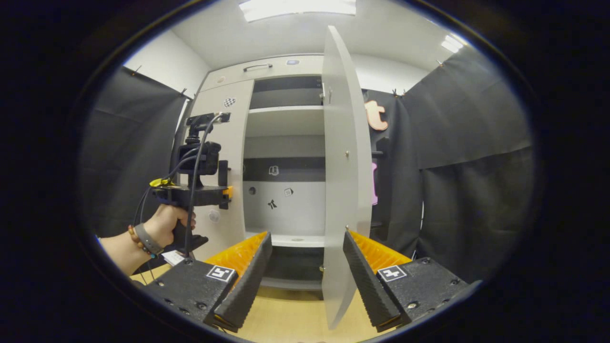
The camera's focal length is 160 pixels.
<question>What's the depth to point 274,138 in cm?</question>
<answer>29 cm.</answer>
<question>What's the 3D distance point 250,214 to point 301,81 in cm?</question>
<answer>29 cm.</answer>
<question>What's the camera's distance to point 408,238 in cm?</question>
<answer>35 cm.</answer>
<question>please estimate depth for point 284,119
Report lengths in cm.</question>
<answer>21 cm.</answer>
